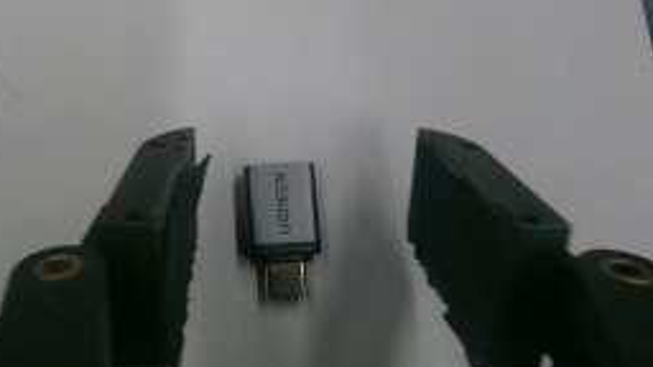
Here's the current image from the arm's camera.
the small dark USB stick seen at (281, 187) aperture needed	1.4 centimetres
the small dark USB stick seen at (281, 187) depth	11.2 centimetres
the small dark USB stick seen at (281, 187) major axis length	2.7 centimetres
